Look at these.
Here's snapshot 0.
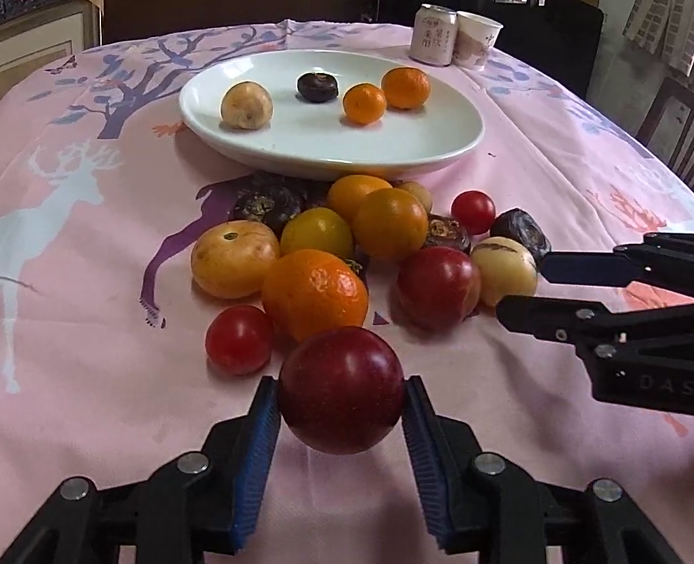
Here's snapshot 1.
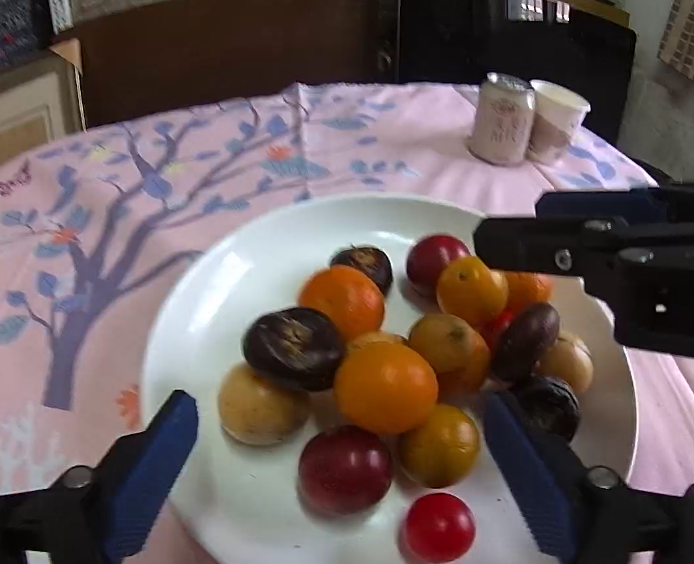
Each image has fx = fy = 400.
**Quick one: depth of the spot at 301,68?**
97.8cm

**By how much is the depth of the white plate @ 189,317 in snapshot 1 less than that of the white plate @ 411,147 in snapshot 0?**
10.7cm

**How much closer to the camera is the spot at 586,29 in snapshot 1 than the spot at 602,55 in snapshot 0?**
30.1cm

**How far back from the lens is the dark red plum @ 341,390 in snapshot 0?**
10.2cm

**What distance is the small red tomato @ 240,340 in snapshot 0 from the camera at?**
15.4cm

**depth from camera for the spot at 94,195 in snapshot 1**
32.9cm

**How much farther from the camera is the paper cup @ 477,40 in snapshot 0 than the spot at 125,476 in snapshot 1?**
42.5cm

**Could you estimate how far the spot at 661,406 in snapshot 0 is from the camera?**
9.5cm

